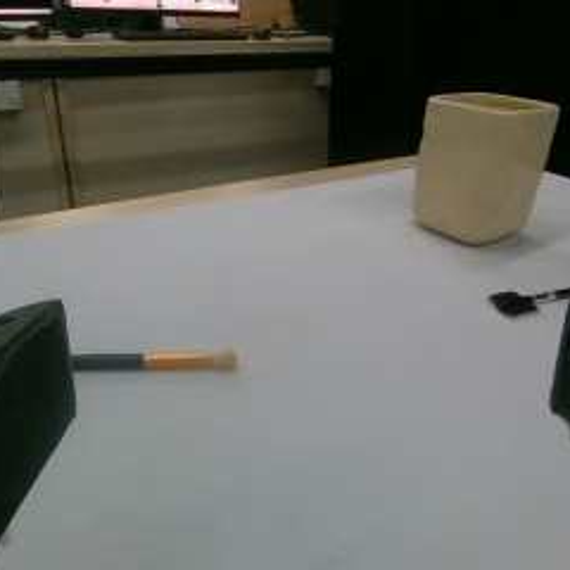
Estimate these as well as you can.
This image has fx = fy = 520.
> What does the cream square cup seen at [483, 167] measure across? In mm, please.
101 millimeters
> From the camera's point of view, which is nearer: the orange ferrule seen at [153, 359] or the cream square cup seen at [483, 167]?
the orange ferrule
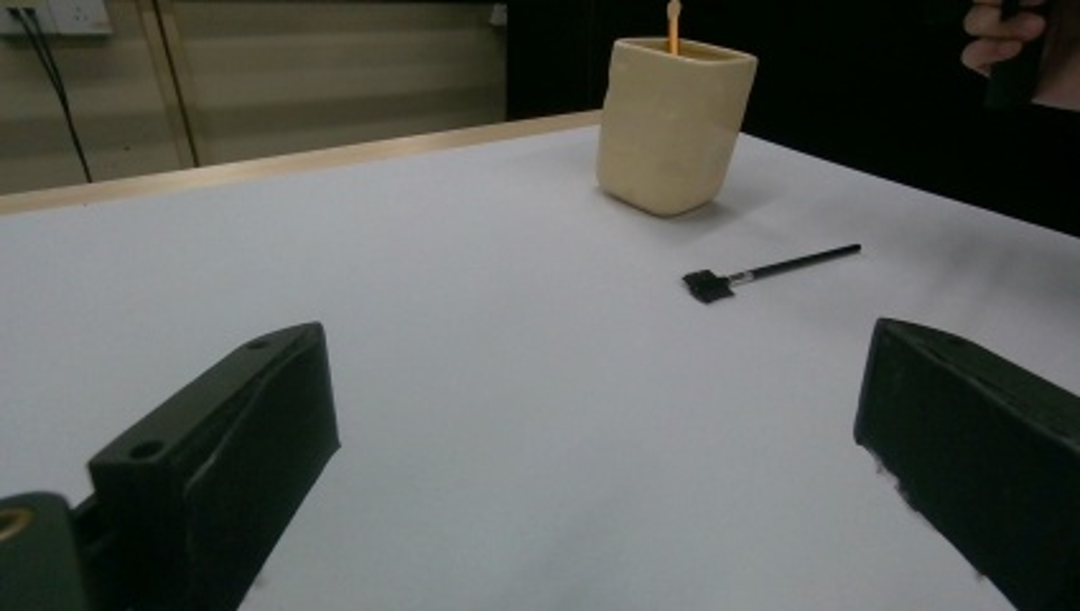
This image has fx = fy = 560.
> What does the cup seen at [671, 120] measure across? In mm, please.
97 millimeters
